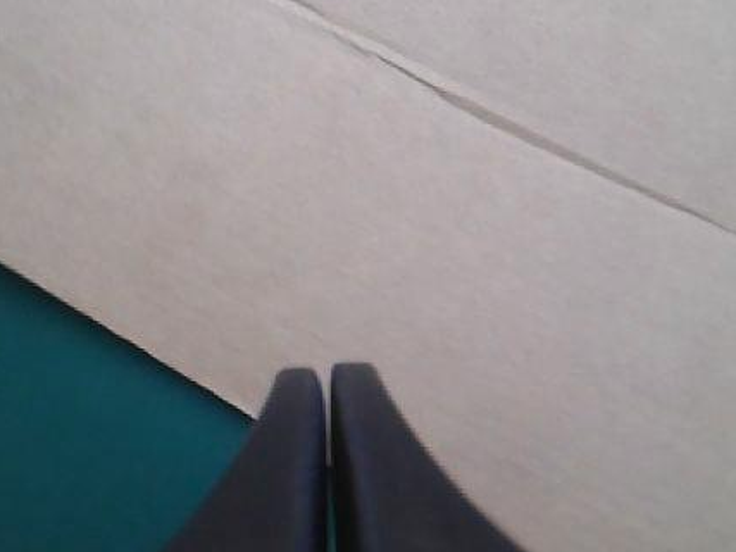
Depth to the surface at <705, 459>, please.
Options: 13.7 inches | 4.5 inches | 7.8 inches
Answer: 7.8 inches
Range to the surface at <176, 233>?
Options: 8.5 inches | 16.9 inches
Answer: 8.5 inches
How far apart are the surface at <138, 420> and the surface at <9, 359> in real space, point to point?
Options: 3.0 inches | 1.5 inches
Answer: 1.5 inches
